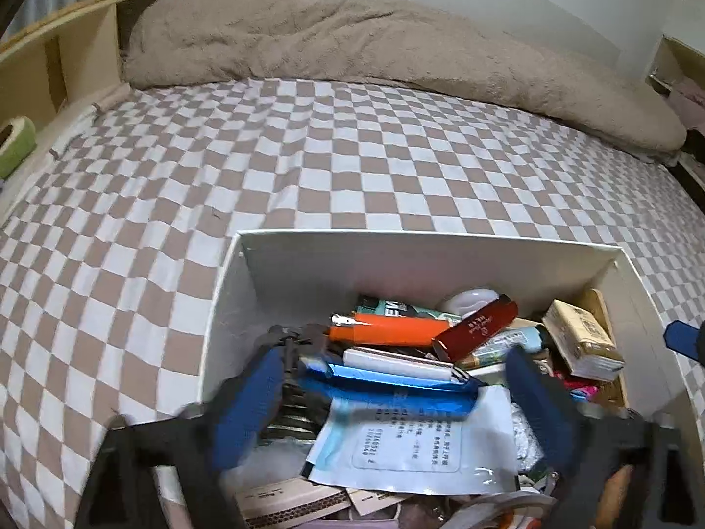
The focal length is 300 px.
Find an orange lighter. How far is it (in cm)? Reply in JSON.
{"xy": [392, 333], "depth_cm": 19.1}
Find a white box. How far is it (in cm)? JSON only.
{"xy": [417, 263], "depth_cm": 19.6}
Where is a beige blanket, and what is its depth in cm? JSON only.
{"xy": [368, 47], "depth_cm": 58.3}
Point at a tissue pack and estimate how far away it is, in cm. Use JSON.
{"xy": [580, 339], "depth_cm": 18.9}
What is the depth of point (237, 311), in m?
0.153
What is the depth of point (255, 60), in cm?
52.5
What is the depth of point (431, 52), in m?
0.609
